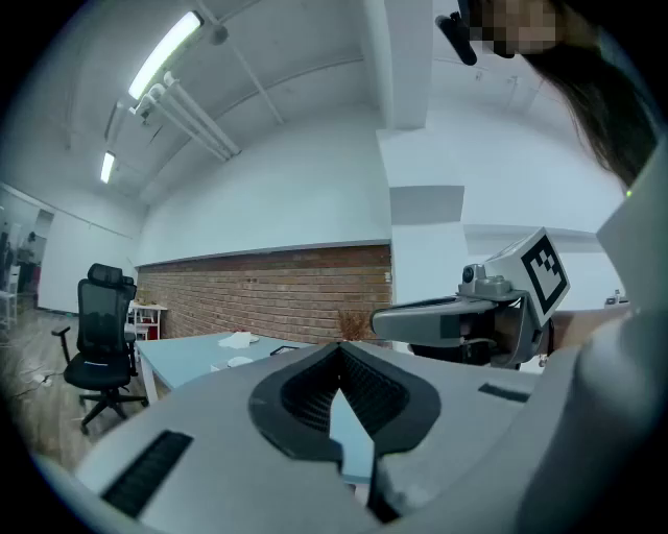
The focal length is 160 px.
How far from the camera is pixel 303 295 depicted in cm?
110.0

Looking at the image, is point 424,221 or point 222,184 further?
point 222,184

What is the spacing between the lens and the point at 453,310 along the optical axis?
10.4cm

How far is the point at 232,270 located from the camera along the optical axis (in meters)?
1.337

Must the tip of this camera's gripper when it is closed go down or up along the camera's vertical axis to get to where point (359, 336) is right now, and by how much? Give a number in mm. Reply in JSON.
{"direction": "down", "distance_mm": 331}

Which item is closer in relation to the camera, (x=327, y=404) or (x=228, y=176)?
(x=327, y=404)

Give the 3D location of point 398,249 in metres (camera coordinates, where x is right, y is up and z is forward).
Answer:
(0.340, 0.088, 0.805)

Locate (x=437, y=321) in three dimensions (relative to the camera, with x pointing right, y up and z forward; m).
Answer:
(0.082, -0.044, 0.108)

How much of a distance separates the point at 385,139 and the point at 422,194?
461mm

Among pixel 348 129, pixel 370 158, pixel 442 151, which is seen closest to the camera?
pixel 442 151

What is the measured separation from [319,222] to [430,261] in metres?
0.714

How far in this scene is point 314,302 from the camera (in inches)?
41.99

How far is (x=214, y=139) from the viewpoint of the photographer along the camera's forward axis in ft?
4.295

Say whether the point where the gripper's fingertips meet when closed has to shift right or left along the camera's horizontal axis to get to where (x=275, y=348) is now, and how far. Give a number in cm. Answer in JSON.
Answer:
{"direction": "left", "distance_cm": 35.8}

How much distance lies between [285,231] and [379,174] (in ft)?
2.563

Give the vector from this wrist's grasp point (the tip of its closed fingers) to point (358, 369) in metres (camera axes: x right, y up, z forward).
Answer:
(0.006, -0.007, -0.028)

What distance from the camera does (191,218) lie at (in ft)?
5.149

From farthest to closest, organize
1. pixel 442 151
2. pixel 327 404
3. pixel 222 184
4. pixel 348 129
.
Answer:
pixel 222 184
pixel 348 129
pixel 442 151
pixel 327 404

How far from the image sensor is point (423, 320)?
115 mm

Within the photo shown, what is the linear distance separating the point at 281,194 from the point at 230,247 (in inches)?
25.11

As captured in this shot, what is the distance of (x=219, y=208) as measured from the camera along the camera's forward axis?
1.406 m

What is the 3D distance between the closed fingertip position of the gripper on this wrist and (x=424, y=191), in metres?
0.860

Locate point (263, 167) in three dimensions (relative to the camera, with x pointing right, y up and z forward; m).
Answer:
(-0.709, 0.993, 1.351)

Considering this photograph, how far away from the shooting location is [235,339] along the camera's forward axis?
86.6cm

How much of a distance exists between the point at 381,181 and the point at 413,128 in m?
0.441

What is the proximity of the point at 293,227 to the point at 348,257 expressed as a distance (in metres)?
0.434

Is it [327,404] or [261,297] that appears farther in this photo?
[261,297]
